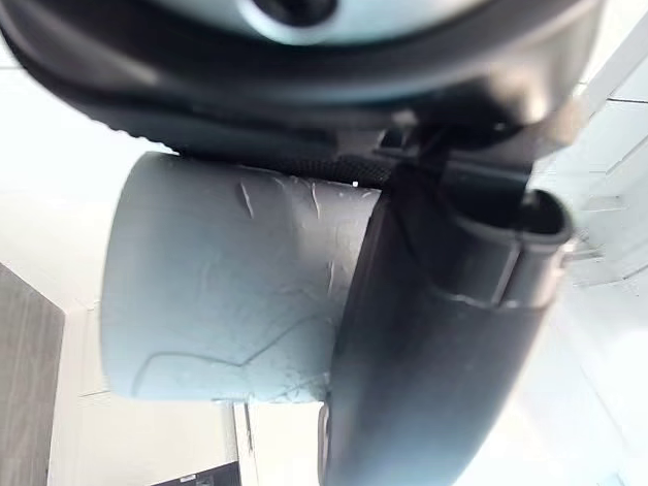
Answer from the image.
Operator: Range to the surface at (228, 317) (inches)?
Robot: 2.9 inches
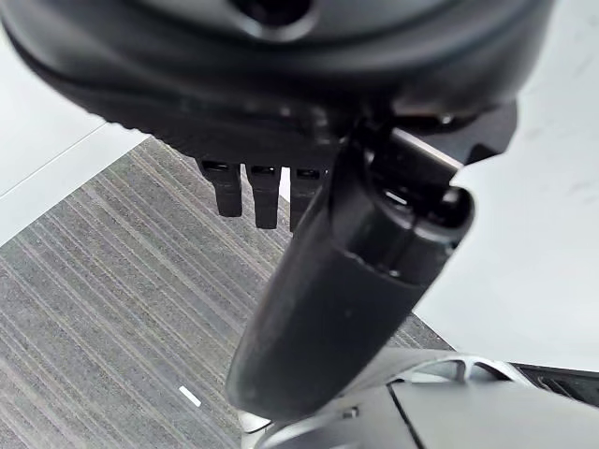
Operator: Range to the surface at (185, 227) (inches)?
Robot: 24.4 inches
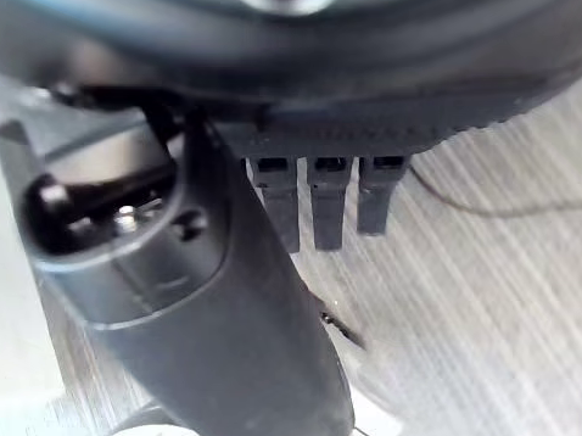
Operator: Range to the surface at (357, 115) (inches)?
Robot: 2.4 inches
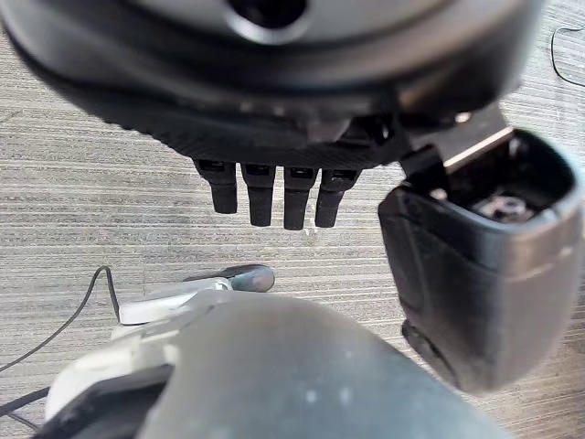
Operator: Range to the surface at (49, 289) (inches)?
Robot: 22.7 inches
